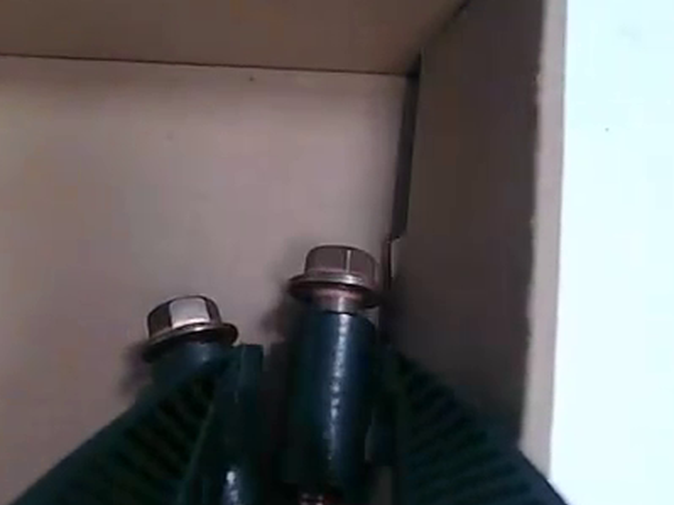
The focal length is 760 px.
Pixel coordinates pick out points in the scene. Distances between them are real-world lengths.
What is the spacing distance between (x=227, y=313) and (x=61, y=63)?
9.1cm

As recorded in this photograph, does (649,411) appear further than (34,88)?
No

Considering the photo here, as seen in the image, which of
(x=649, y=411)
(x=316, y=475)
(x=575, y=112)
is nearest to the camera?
(x=316, y=475)

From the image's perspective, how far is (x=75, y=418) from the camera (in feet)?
0.566

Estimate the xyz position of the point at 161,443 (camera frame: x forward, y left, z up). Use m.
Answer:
(0.107, 0.025, -0.027)

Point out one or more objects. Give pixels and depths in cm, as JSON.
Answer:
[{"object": "sleeved bolt", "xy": [328, 414], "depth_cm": 14.0}]

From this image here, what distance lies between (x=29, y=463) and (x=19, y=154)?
8.2 centimetres

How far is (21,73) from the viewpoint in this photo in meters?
0.213

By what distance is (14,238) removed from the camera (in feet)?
0.632

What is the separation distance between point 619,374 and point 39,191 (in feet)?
0.487

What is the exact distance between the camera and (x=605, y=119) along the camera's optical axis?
19.3 centimetres

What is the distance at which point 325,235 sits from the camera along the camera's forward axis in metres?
0.185

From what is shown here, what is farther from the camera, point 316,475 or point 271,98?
point 271,98

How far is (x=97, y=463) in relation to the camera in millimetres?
101

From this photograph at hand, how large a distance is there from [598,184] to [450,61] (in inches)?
1.85

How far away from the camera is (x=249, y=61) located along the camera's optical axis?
0.668 feet

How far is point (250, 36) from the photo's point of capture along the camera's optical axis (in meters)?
0.193

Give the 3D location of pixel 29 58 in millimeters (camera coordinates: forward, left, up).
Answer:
(214, 87, 55)
